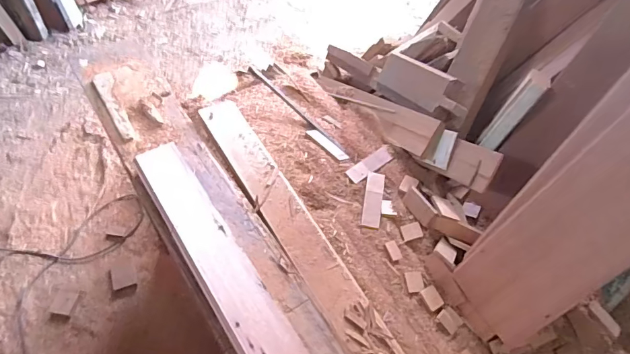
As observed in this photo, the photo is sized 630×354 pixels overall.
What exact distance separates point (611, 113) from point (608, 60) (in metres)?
0.280

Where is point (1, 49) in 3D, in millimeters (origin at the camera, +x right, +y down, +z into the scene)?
(-1562, -635, 2143)

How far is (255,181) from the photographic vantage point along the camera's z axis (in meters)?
1.031

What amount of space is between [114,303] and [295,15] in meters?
1.703

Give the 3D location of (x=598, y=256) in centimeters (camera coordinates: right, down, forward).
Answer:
(49.9, 14.0, 75.7)

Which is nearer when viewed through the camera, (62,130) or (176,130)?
(176,130)

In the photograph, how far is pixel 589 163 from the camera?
30.16 inches

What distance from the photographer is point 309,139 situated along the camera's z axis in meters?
1.228

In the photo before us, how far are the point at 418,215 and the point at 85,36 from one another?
2.016 metres

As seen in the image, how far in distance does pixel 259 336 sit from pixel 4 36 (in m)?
2.268

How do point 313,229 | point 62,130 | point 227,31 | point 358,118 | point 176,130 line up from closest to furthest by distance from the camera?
point 313,229
point 176,130
point 358,118
point 62,130
point 227,31

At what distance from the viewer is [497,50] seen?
112.4cm

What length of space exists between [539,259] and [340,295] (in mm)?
400

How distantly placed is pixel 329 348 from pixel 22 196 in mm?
1518

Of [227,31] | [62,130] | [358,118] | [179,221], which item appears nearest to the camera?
[179,221]

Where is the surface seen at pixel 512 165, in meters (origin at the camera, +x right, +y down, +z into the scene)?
(0.519, -0.029, 1.133)

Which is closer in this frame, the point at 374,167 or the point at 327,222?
the point at 327,222

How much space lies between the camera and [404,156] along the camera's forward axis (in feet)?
3.909

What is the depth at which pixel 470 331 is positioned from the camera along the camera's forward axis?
949 mm

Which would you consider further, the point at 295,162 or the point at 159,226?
the point at 295,162

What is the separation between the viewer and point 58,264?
1.544m

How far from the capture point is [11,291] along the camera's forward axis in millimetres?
1468

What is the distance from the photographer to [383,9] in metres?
2.444
